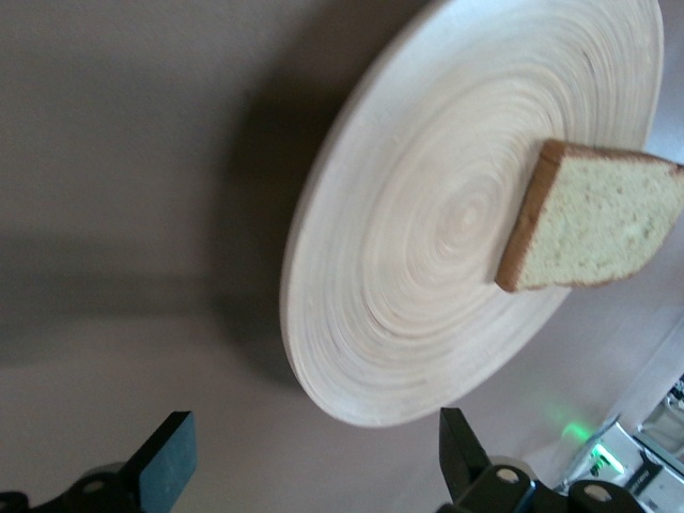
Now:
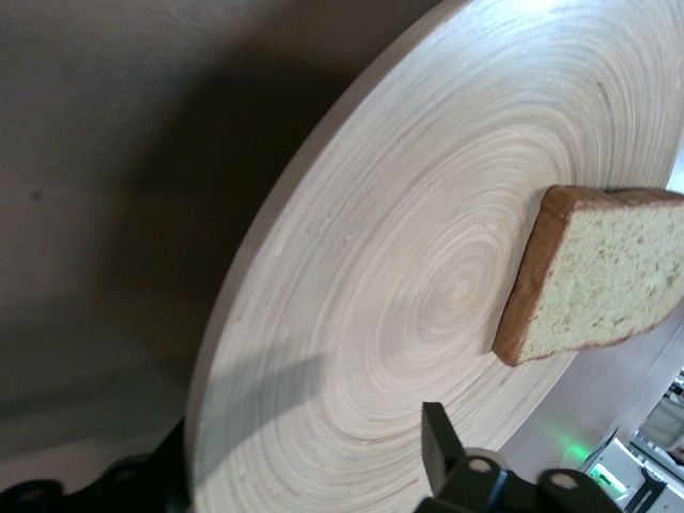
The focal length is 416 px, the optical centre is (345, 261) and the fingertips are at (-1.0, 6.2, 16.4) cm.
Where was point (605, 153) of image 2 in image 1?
[591, 115]
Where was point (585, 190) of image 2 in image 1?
[575, 144]
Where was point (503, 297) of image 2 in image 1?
[506, 234]
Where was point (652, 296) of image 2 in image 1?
[630, 245]
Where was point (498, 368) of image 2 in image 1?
[499, 299]
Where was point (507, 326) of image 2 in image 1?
[508, 258]
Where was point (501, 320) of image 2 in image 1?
[504, 254]
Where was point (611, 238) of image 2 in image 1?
[595, 185]
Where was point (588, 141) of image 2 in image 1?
[577, 102]
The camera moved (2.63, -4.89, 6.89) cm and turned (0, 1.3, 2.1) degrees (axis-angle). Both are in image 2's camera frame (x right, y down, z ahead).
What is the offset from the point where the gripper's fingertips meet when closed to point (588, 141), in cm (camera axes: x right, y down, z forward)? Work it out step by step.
Same point in image 1: (577, 102)
Lens distortion: small
With the camera's turn undone = (577, 102) rotated by (0, -1.3, -2.1) degrees = (559, 96)
Disparity in y = 96 - 141 = -45 px
Pixels from centre = 96 - 261 = -165 px
Depth = (focal length * move down - pixels from centre * move ahead) / disparity = (416 * (-4.89) - (-165) * 6.89) / (-45) = (-2034.24 - (-1136.85)) / (-45) = -897.39 / (-45) = 19.9 cm
Right of the camera ≈ 11.8 cm
Down from the camera ≈ -5.8 cm
Offset = (right, down, depth) - fingertips = (11.8, -5.8, 19.9) - (-1.0, 6.2, 16.4) = (12.8, -12.0, 3.5) cm
Between the fingers? no
